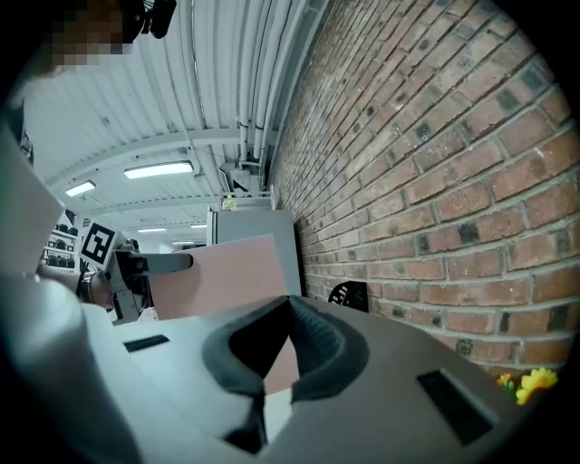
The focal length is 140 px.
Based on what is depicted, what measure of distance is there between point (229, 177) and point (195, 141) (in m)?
0.795

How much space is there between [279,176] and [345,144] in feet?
3.714

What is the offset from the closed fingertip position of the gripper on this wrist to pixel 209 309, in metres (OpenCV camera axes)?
(-0.118, 0.072, 0.074)

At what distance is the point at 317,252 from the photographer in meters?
0.739

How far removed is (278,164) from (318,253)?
4.028 ft

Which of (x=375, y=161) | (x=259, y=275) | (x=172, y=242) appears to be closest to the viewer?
(x=259, y=275)

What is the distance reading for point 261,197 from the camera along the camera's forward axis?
58.69 inches

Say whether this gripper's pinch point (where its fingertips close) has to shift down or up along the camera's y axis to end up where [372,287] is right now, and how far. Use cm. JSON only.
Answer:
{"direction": "down", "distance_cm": 13.2}

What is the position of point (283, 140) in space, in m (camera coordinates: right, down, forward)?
(-0.059, -0.933, 1.277)

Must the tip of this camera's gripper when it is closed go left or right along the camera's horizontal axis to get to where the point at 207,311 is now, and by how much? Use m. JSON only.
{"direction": "left", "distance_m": 0.122}

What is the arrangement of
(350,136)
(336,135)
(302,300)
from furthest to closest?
(336,135), (350,136), (302,300)

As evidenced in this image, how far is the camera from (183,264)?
0.182 meters

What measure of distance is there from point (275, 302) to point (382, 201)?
391 mm

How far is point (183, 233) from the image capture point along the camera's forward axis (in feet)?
12.589

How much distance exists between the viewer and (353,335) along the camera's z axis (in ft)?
0.170

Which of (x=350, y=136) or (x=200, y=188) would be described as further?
(x=200, y=188)

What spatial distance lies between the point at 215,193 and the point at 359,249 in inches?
130.94

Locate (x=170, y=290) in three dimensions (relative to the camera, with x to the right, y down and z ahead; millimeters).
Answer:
(-188, 96, 167)

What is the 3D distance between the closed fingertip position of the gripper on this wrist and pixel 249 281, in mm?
126

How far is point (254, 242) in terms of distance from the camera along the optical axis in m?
0.239

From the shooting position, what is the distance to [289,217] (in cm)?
91.2

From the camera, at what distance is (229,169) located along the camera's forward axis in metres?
2.011

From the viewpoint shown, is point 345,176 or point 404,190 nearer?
point 404,190

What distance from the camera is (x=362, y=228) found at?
0.420 meters

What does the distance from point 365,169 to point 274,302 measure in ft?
1.513

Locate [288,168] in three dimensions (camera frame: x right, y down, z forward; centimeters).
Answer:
(-0.2, -55.7, 115.9)

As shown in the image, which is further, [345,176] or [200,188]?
[200,188]
